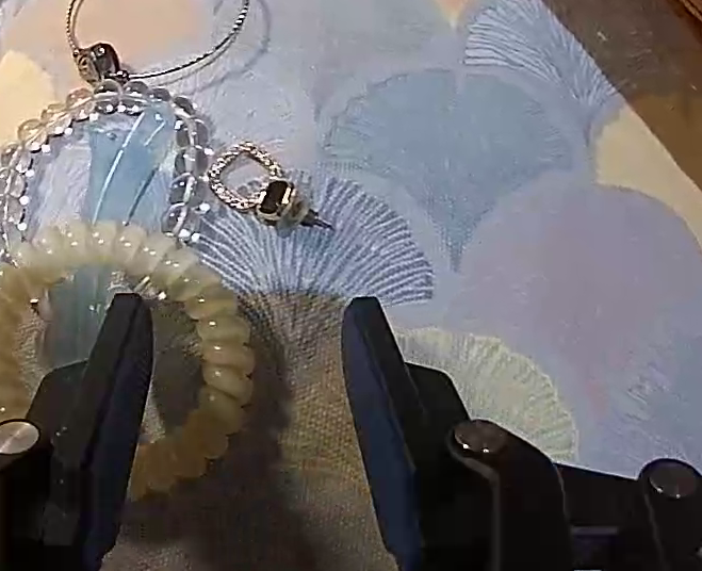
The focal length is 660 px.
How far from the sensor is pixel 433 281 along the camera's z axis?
142 millimetres

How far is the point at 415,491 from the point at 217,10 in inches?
5.60

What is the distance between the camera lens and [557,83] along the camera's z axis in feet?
0.524

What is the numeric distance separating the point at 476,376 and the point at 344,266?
0.037 metres

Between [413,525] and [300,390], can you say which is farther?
[300,390]

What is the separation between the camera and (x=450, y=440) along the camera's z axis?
87 mm

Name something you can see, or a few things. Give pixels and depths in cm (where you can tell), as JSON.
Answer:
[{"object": "clear bead bracelet", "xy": [97, 174]}, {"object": "cream coil band", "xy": [224, 354]}, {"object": "thin wire bangle", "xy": [161, 14]}, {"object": "small square earring", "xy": [264, 192], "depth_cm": 14.6}]

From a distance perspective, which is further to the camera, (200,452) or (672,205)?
(672,205)

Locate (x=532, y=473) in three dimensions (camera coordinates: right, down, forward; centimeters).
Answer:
(2.3, 2.5, 8.0)

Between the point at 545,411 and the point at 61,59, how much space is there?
154 mm

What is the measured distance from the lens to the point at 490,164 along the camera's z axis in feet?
0.498

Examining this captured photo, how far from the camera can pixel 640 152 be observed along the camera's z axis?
6.03 inches

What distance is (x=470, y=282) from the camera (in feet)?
0.466

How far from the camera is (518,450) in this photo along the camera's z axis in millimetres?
84

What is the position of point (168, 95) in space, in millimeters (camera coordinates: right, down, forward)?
(-46, -48, 158)

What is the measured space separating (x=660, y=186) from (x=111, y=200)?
13.5 cm

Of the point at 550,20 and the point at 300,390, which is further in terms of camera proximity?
the point at 550,20

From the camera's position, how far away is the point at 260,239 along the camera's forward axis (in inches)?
5.68
